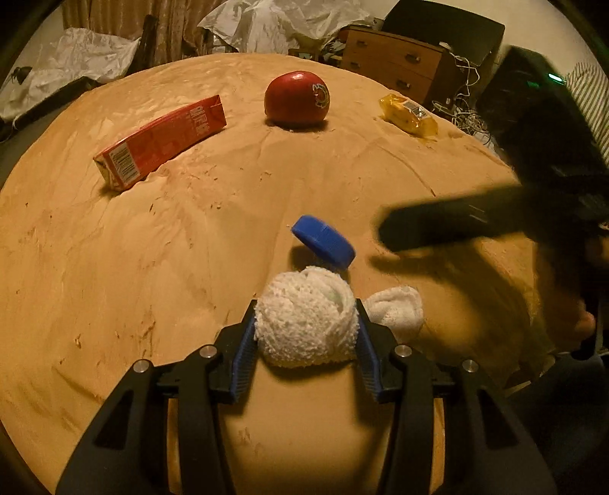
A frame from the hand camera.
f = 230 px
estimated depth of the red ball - 20 cm
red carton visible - yes
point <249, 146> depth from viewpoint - 19 cm
